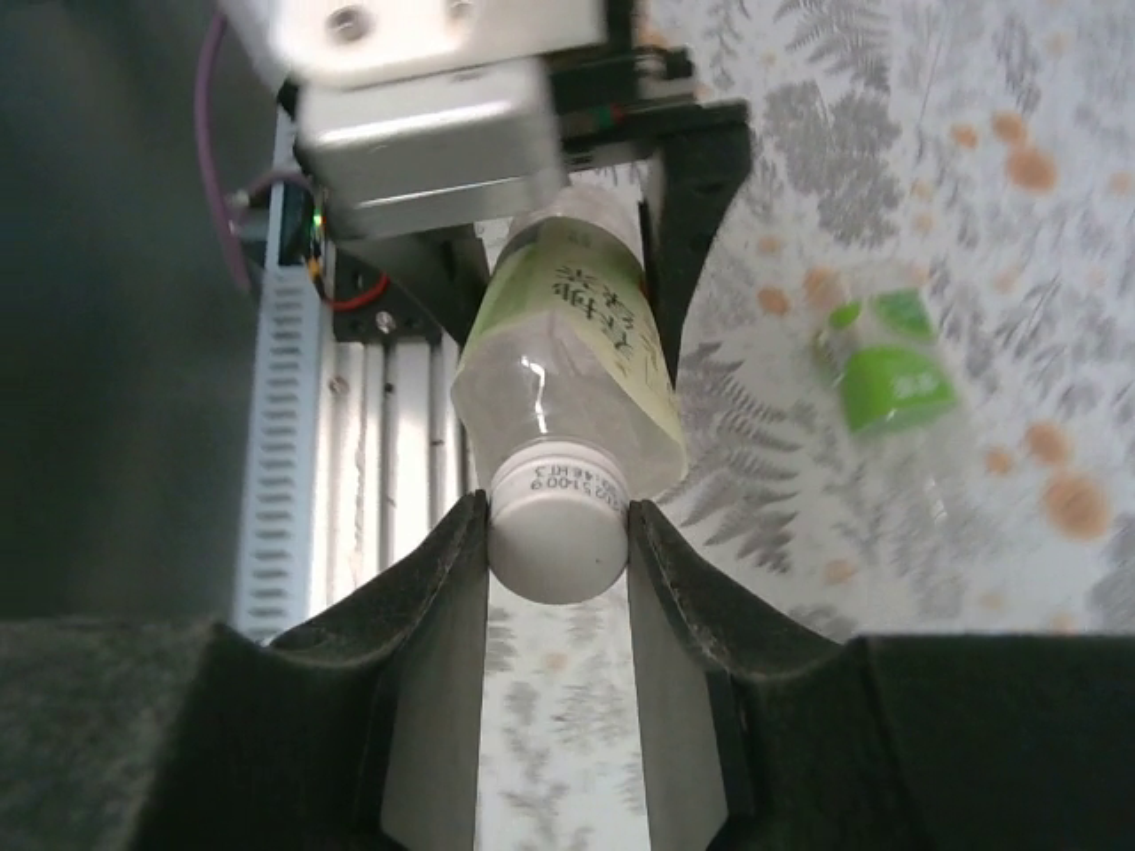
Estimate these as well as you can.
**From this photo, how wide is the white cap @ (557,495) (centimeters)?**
2.7 cm

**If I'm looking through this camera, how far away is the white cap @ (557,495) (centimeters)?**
13.5 cm

